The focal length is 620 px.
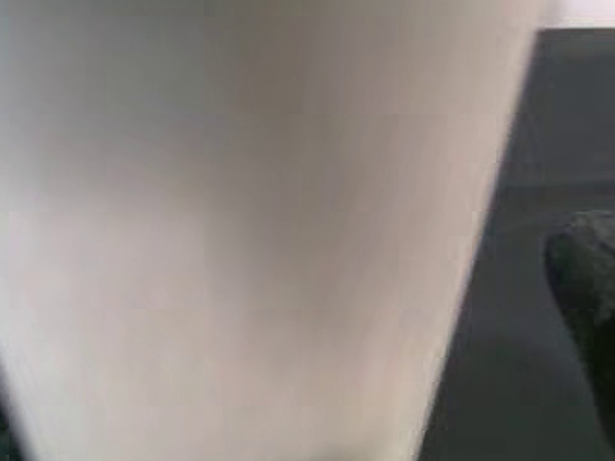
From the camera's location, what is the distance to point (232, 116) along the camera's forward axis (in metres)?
0.049

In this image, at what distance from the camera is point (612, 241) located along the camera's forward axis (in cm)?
8.2

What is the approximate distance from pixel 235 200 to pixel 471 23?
0.023m

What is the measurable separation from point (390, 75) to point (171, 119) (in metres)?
0.018

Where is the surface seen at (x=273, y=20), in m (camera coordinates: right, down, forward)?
(-0.003, -0.016, 0.045)

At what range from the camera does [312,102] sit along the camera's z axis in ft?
0.161

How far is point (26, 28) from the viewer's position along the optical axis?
41 millimetres

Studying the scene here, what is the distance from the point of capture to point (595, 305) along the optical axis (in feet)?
0.269

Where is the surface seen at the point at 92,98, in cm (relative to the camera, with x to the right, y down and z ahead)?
(-1.7, -1.0, 4.7)

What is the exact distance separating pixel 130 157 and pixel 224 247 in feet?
0.036

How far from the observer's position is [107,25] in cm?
4.4

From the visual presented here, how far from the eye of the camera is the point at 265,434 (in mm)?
61

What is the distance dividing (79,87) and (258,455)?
0.038 meters

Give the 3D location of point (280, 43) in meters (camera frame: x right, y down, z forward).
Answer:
(-0.002, -0.014, 0.046)

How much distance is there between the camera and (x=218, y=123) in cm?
4.9

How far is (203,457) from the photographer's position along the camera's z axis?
6.2cm
